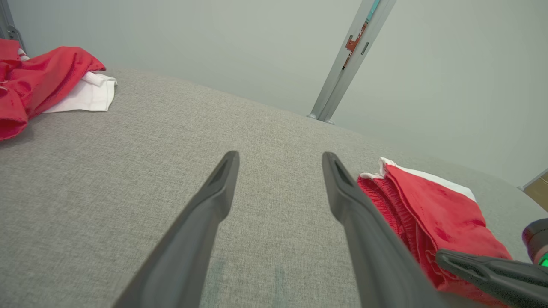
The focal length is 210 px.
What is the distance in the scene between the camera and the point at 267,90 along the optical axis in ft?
2.227

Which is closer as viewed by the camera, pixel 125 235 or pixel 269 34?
pixel 125 235

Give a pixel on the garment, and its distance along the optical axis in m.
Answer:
[432,218], 0.189 m

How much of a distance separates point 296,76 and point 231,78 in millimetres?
205

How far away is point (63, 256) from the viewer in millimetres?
131

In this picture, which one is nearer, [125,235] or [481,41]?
[125,235]

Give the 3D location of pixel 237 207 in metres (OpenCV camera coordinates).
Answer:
(-0.034, 0.057, 0.196)

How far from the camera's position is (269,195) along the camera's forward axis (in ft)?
0.711

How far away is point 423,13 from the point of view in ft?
1.731

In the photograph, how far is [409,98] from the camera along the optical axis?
668mm

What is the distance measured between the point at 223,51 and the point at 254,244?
0.585 metres

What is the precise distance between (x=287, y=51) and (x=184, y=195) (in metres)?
0.538

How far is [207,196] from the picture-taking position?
3.00 inches

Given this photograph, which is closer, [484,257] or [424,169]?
[484,257]

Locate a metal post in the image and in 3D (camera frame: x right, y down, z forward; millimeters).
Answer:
(346, 64), at (217, -246, 623)

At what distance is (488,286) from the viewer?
0.135 metres

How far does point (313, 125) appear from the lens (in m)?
0.386

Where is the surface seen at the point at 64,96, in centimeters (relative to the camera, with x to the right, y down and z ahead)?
(-24.8, -6.0, 23.7)

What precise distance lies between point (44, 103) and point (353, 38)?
0.647 meters
